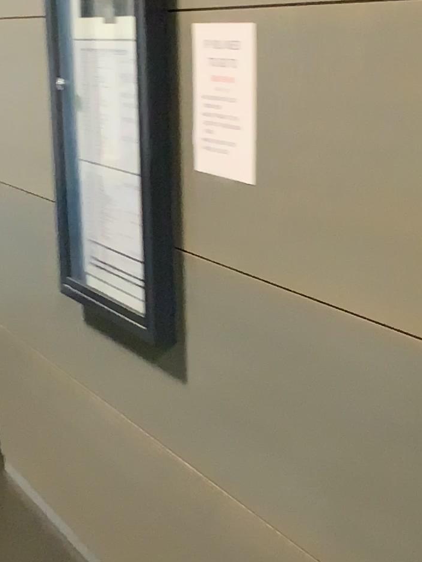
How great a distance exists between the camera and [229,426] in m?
2.05

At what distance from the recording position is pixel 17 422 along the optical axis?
3190 mm

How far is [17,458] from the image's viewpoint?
3.25 metres

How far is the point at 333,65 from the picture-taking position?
157 centimetres

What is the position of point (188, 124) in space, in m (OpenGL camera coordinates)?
(-0.05, 0.32, -1.98)

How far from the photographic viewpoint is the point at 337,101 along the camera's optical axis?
1579mm

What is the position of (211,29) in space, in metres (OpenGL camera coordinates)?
(0.00, 0.49, -1.84)

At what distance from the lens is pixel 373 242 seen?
1.57 meters

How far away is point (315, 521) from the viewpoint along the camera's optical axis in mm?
1822

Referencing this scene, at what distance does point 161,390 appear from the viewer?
7.52 feet

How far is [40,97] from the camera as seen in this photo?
2615 millimetres

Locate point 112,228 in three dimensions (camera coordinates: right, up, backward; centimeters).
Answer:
(-25, 13, -238)
